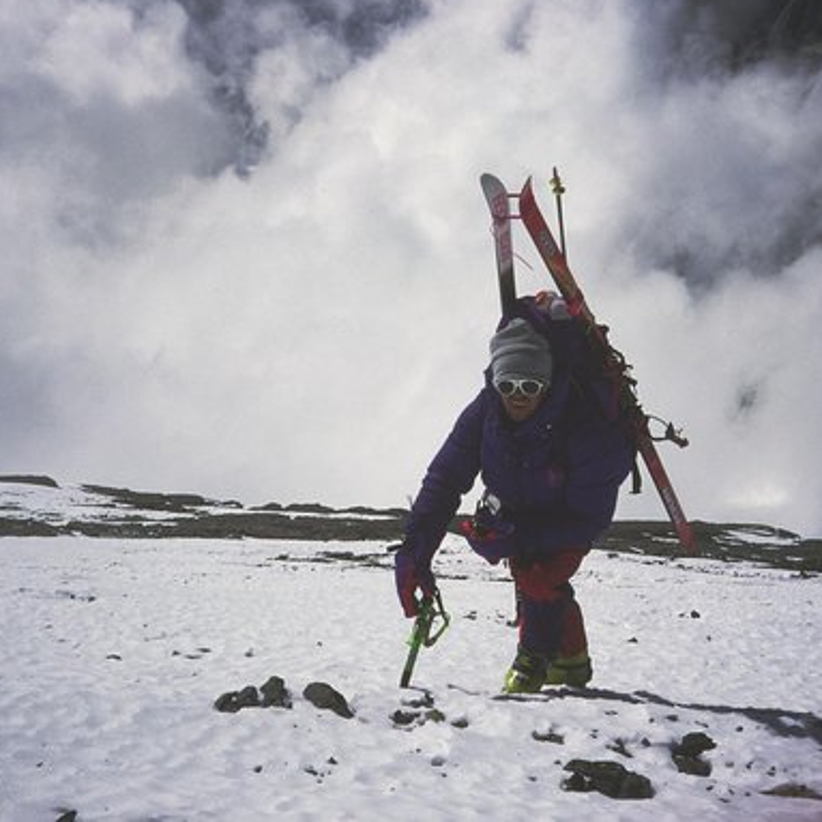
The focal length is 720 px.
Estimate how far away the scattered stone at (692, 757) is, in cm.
479.7
